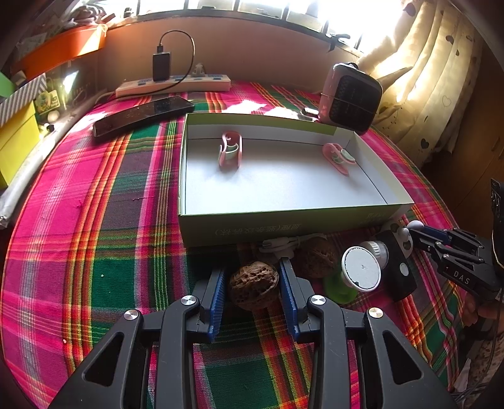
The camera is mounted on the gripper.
Tap the walnut on its right side, camera view. Does the walnut end up farther or closer, relative to the black charger? closer
If depth is the z coordinate along the optical axis, pointing away from the lens, is the depth of the walnut lower than that of the black charger? yes
If the robot finishes with the walnut and moves on to the black charger, is its sideways motion in the image to the left or right? left
